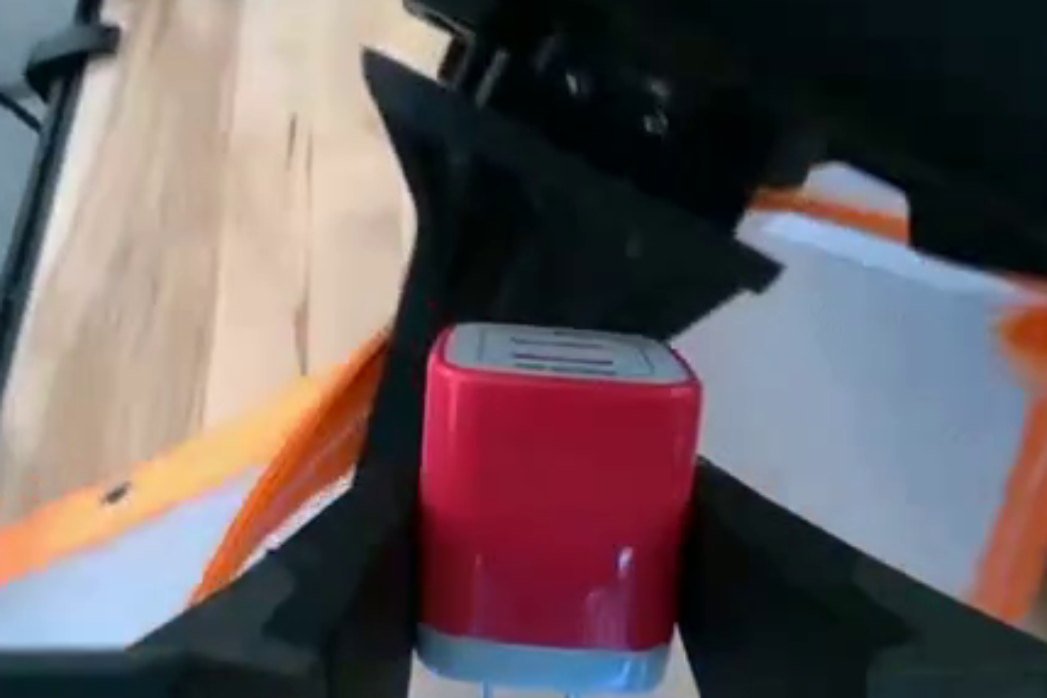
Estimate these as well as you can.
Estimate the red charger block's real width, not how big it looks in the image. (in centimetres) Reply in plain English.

2.9 centimetres

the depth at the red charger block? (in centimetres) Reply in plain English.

Looks like 8.5 centimetres.

